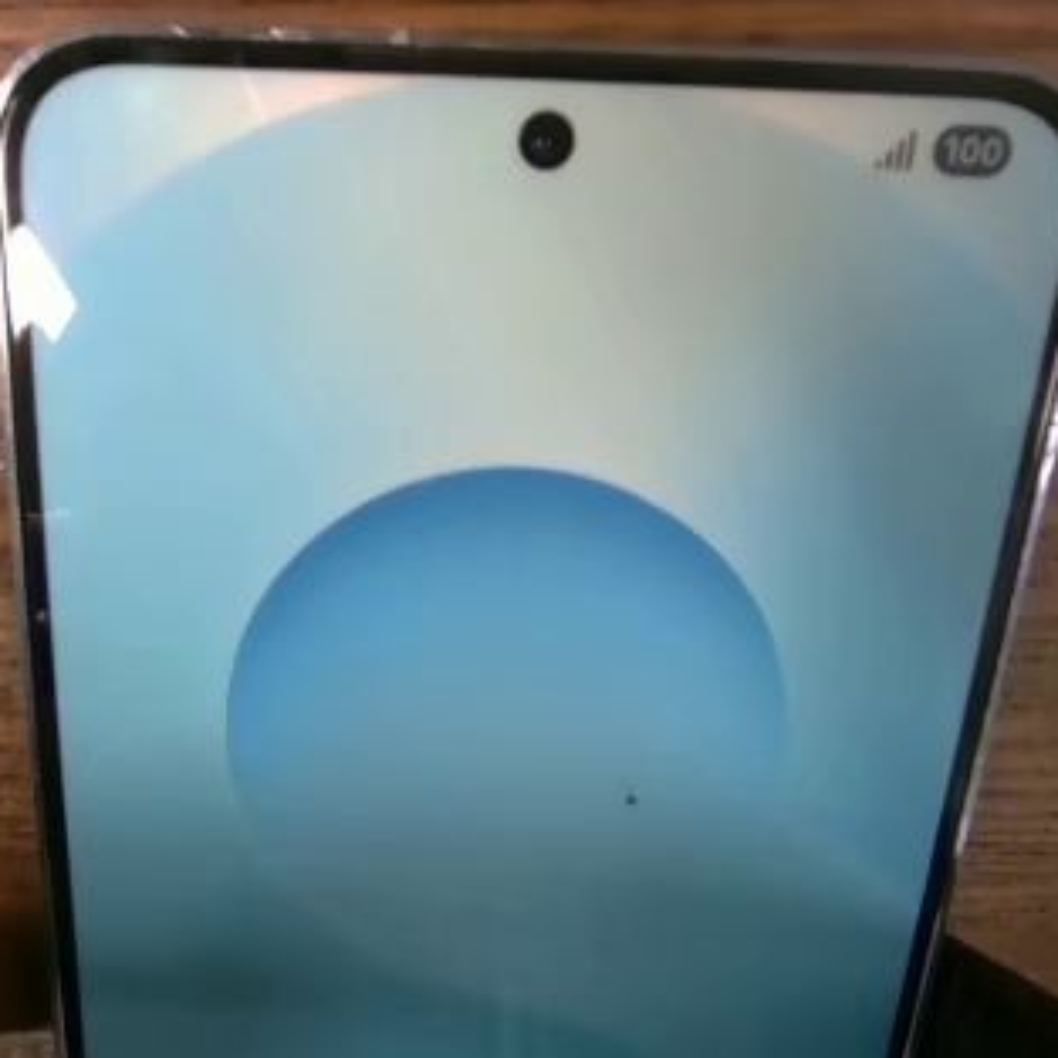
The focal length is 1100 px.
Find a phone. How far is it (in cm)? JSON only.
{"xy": [539, 349], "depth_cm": 7.1}
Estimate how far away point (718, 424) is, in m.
0.072
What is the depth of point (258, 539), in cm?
7.4
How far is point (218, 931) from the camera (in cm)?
8.4
